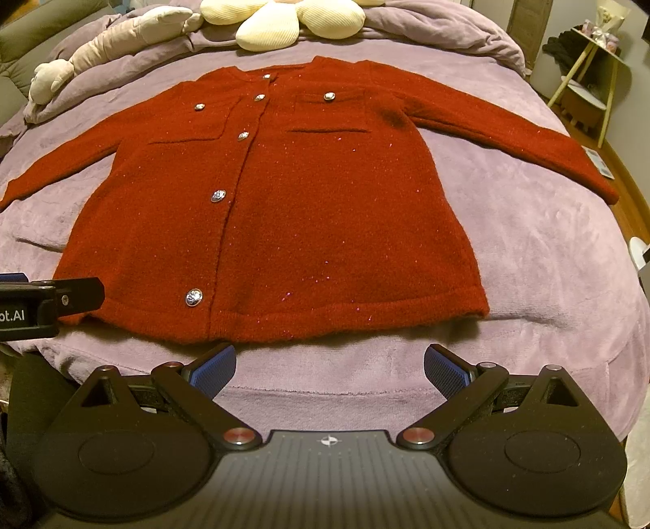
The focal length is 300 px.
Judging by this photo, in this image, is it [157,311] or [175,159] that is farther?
[175,159]

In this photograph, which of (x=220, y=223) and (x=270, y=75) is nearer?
(x=220, y=223)

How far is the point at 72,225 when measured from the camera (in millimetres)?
314

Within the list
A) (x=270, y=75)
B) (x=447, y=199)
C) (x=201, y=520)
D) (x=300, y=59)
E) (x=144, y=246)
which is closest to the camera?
(x=201, y=520)

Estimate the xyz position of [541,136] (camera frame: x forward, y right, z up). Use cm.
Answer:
(37.4, 35.2, 23.0)

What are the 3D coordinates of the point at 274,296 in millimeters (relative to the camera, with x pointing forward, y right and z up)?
(254, -47, -18)

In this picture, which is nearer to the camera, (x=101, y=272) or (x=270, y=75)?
(x=101, y=272)

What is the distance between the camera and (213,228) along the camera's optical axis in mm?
275

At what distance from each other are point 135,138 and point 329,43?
545 mm

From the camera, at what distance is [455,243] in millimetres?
258

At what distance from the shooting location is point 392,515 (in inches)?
1.34

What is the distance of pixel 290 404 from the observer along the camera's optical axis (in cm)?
22.3

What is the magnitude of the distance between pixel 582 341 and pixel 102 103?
1.06 meters

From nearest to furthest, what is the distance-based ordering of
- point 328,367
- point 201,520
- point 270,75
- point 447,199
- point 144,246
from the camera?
point 201,520, point 328,367, point 144,246, point 447,199, point 270,75

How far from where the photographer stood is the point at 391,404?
8.73 inches

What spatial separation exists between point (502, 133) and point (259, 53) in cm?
60.2

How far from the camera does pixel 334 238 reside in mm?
273

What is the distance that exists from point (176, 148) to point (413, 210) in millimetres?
316

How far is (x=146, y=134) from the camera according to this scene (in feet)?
1.21

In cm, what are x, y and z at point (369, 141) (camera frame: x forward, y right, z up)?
(34.7, 4.9, 16.4)

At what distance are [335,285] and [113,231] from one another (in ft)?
0.86

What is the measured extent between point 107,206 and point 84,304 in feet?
0.81

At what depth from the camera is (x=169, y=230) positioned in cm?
27.9
